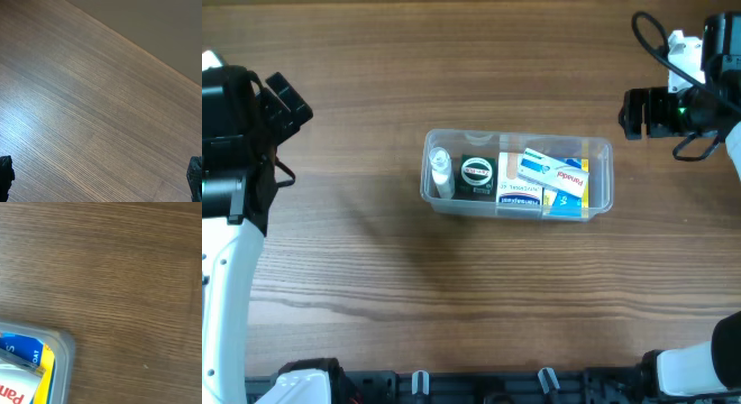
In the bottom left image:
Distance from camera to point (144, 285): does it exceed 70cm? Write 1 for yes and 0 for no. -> 0
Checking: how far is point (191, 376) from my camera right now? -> 28.3cm
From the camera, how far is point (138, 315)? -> 28.9cm
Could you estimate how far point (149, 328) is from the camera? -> 28.8cm
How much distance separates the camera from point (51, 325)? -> 29.9cm
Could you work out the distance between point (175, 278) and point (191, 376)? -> 10.0cm
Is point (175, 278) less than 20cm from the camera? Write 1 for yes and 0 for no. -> 0
